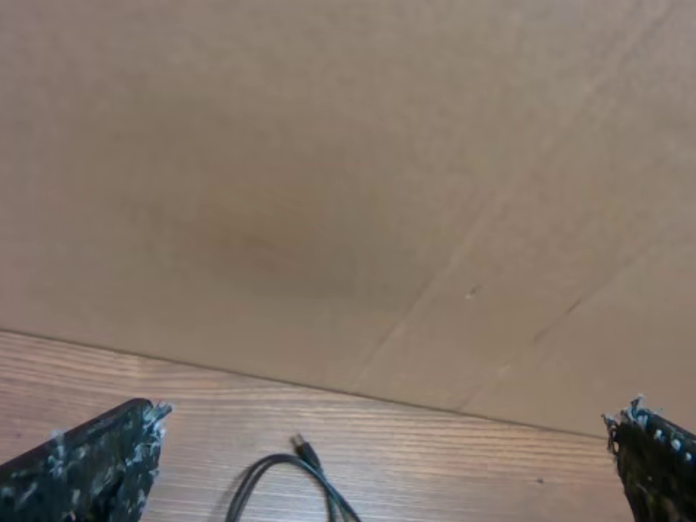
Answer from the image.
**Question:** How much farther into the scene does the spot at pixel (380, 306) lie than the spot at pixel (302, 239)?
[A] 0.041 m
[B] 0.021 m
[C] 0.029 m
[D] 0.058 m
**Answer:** [D]

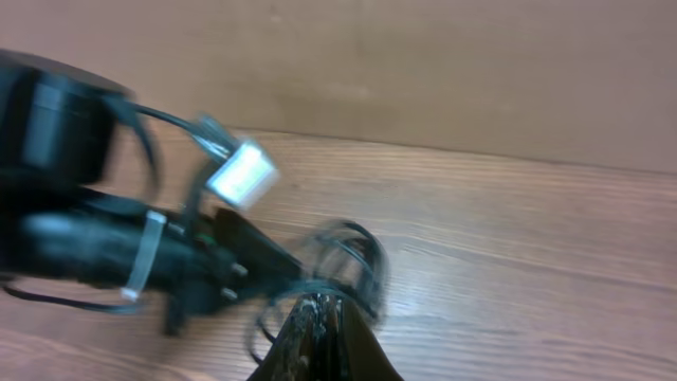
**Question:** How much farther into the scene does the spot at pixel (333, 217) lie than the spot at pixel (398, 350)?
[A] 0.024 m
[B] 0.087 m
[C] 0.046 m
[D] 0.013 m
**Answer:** [B]

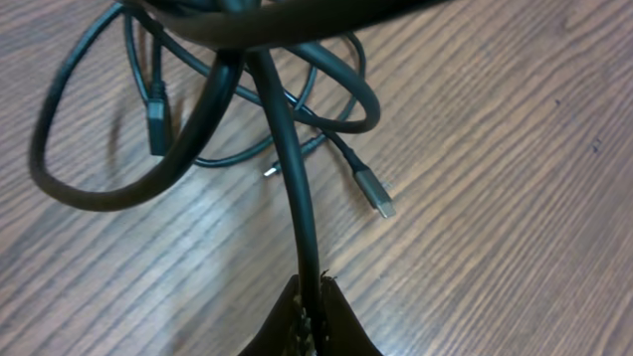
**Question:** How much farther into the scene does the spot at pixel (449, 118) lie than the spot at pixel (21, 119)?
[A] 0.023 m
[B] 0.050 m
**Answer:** [B]

